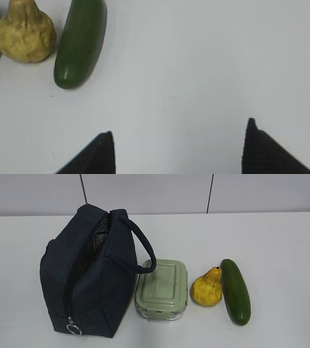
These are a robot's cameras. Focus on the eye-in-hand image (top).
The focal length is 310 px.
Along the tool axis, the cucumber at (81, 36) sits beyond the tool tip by two hundred ninety-six millimetres.
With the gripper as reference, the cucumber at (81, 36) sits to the left.
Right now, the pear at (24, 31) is three hundred thirty-seven millimetres from the gripper tips.
